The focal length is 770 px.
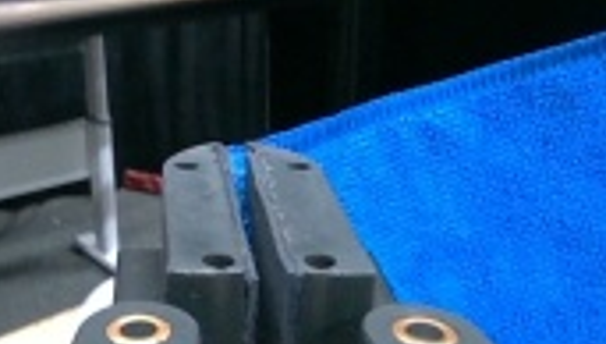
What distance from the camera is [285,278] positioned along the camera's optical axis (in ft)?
0.261

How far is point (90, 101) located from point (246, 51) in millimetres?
991

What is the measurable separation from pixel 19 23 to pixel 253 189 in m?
1.128

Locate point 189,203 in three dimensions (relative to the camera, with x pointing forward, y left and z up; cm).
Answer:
(9.6, 1.4, -0.4)

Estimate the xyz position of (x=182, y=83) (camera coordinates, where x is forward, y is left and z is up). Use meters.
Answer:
(2.553, 0.409, 0.297)

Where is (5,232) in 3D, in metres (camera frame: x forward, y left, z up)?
(2.083, 0.846, -0.173)

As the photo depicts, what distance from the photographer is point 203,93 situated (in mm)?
2629

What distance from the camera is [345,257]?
0.272 ft

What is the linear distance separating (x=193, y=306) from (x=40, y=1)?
1.419m

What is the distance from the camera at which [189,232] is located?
8.9 cm

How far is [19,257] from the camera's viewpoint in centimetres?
194.3

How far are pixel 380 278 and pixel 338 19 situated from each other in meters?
1.553

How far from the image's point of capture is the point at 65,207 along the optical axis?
2255mm

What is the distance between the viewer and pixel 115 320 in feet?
0.232

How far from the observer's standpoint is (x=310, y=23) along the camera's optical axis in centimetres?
161.1

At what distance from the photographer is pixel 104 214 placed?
1886mm

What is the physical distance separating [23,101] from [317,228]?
2160 millimetres
